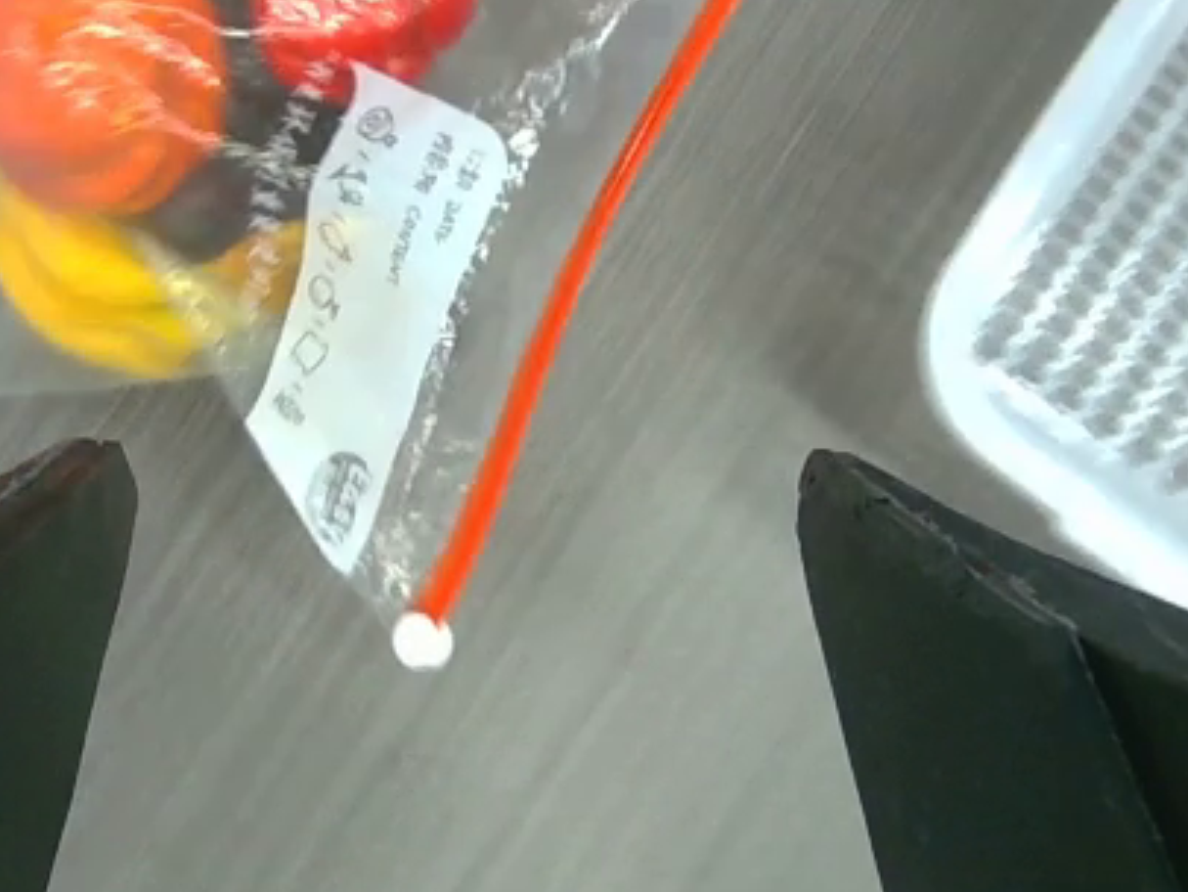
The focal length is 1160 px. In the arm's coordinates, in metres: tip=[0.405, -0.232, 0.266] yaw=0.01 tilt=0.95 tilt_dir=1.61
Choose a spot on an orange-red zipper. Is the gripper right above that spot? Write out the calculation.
Orange-red zipper: at (588, 245)
Where the gripper would land: (501, 431)
Gap right in the picture ≈ 0.030 m
Gap up in the picture ≈ 0.065 m
Picture right, in the arm's axes = (cos(yaw), sin(yaw)) = (cos(0.01), sin(0.01)) = (1.000, 0.010)
Picture up, in the arm's axes = (-sin(yaw), cos(yaw)) = (-0.010, 1.000)
Move = gap right × picture right + gap up × picture up = 0.030 × (1.000, 0.010) + 0.065 × (-0.010, 1.000) = (0.029, 0.065) m
Target = tip + move = (0.405, -0.232) + (0.029, 0.065) = (0.434, -0.167) m
Distance to move = √(0.029² + 0.065²) = 0.071 m
Lined up (within 0.02 m)? 0.071 ≥ 0.02, so no
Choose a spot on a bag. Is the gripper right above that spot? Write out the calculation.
Bag: at (456, 473)
Where the gripper would land: (501, 431)
Gap right in the picture ≈ -0.016 m
Gap up in the picture ≈ -0.016 m
Picture right, in the arm's axes = (cos(yaw), sin(yaw)) = (cos(0.01), sin(0.01)) = (1.000, 0.010)
Picture up, in the arm's axes = (-sin(yaw), cos(yaw)) = (-0.010, 1.000)
Move = gap right × picture right + gap up × picture up = -0.016 × (1.000, 0.010) + (-0.016) × (-0.010, 1.000) = (-0.016, -0.016) m
Target = tip + move = (0.405, -0.232) + (-0.016, -0.016) = (0.389, -0.248) m
Distance to move = √((-0.016)² + (-0.016)²) = 0.023 m
Lined up (within 0.02 m)? 0.023 ≥ 0.02, so no
